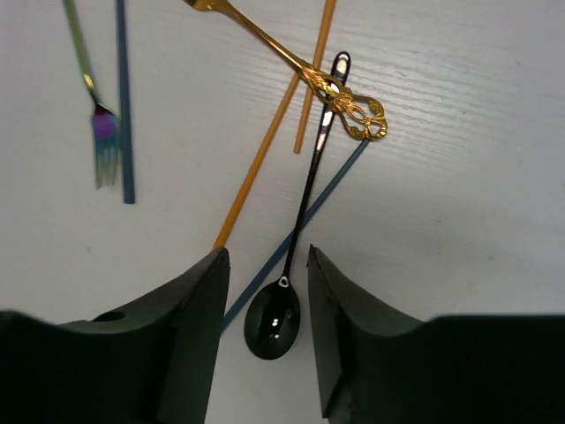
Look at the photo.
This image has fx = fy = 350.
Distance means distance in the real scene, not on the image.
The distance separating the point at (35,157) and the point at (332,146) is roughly 9in.
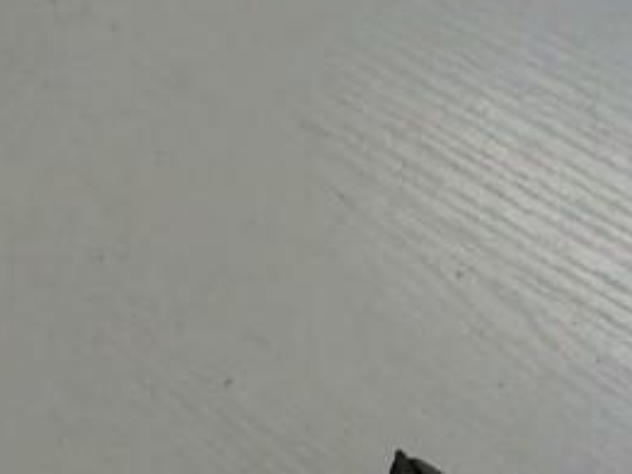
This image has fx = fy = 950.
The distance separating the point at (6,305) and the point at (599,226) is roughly 7in.
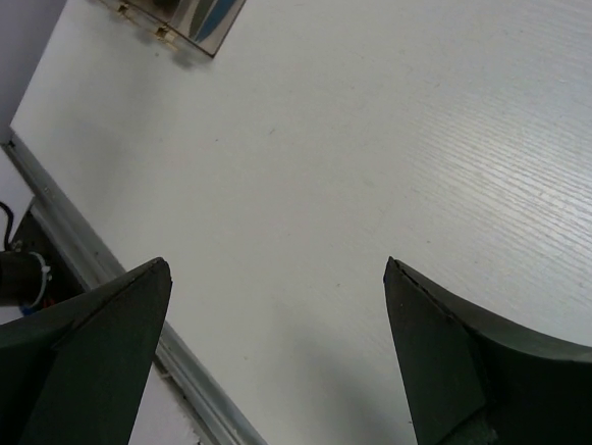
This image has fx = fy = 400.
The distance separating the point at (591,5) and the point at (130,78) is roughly 17in.
